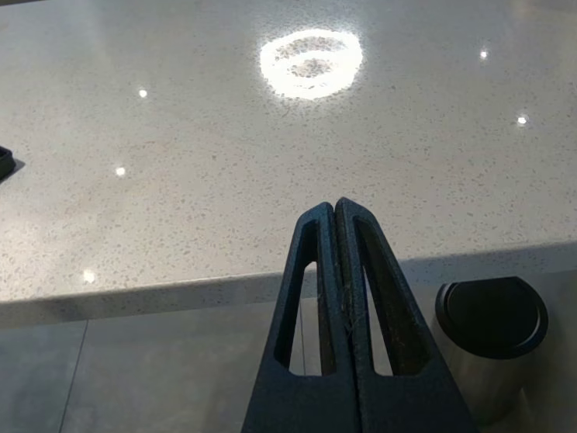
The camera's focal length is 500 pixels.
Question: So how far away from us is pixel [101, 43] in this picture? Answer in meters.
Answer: 0.673 m.

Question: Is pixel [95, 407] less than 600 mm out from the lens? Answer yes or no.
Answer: No.

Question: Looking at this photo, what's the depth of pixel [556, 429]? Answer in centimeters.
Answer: 94.4 cm.

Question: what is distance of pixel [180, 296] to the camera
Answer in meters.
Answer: 0.385 m.

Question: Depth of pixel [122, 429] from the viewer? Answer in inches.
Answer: 44.4 in.

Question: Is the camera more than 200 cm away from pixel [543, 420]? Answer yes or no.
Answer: No.

